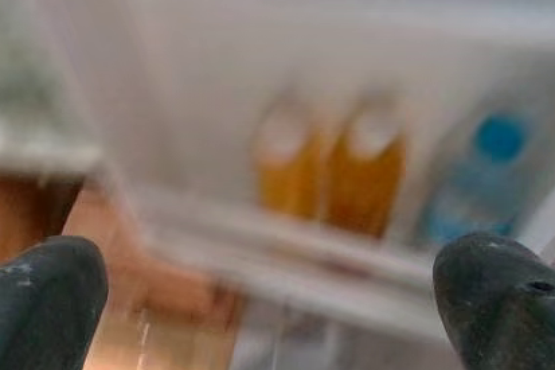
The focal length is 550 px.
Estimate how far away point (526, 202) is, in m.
0.36
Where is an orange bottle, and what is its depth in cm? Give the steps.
Pixel: (285, 141)
Edge pixels: (252, 155), (321, 159)
Apparent size = sqrt((321 - 252)^2 + (159 - 155)^2) = 69 px
Actual size ≈ 5.5 cm
Distance from the camera = focal length * actual size / apparent size = 550 * 5.5 / 69 = 43.8 cm
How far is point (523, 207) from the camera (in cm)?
36.7
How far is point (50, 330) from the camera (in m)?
0.07
